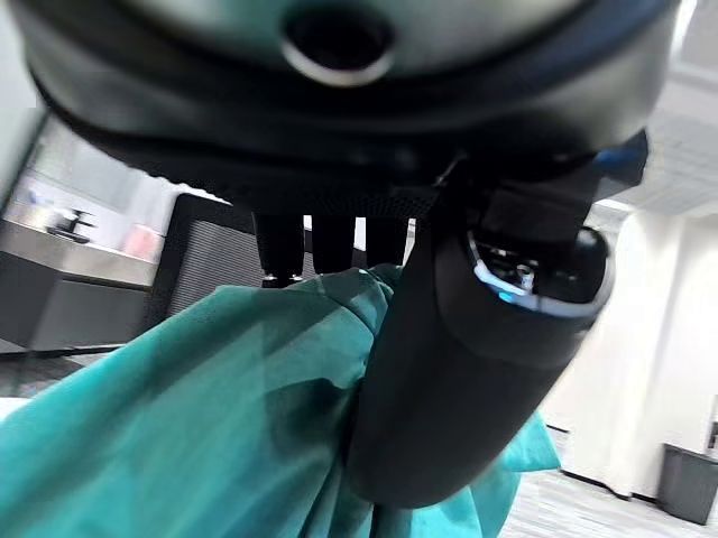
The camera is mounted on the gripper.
the surface at <97, 450> range from camera: 0.088 m
the surface at <270, 424> range from camera: 0.097 m
the surface at <426, 443> range from camera: 0.073 m
the surface at <111, 27> range from camera: 0.042 m
